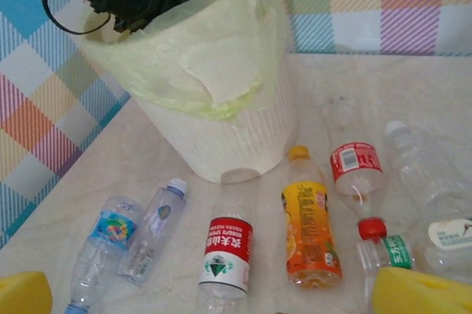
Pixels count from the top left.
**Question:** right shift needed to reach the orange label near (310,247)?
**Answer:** Yep

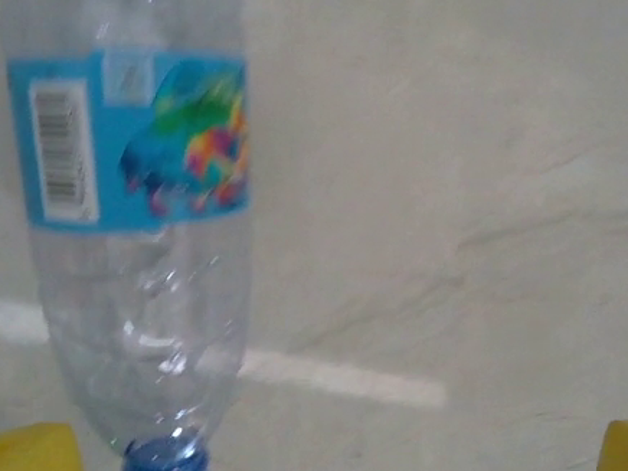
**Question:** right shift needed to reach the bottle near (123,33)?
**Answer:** Nope

